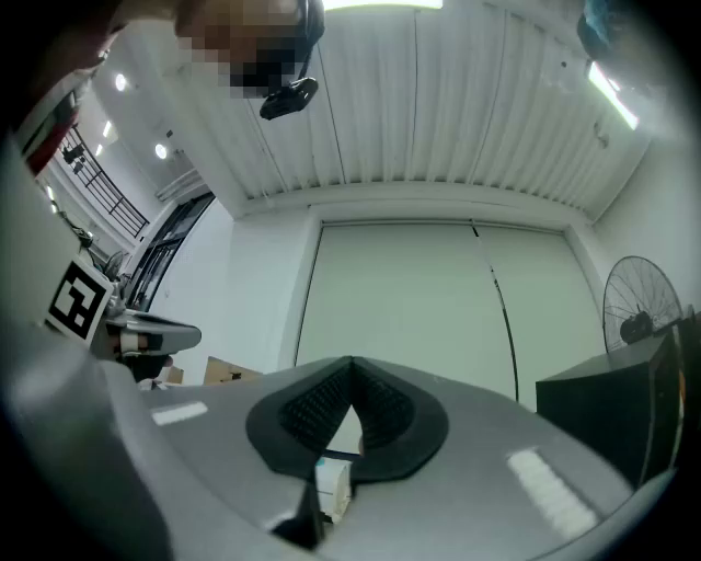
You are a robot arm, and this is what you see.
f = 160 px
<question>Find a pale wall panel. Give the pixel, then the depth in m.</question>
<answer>(x=404, y=295), 1.27 meters</answer>
